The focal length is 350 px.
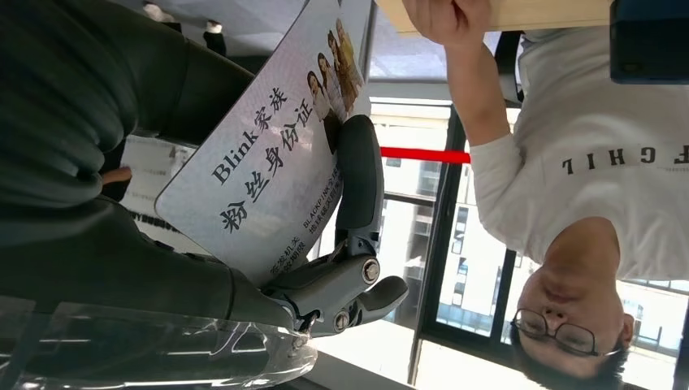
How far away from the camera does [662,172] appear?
601 millimetres

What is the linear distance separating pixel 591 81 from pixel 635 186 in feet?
0.710

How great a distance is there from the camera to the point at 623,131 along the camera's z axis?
62.8 centimetres

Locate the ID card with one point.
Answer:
(268, 154)

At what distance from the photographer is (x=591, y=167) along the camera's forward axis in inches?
25.35

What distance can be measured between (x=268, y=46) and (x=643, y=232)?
2.851 meters

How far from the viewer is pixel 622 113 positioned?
0.633 meters

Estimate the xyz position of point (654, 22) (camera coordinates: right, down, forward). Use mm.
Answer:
(294, -168, 329)

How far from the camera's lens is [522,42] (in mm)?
829

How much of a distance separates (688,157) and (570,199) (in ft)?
0.610

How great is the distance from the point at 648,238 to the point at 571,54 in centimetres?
37.8

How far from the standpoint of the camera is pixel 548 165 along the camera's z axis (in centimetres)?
68.7

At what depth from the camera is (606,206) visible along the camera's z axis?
24.66 inches

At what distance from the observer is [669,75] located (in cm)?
30.5

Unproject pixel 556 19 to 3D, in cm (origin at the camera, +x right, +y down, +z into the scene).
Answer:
(28.8, -24.2, 46.7)
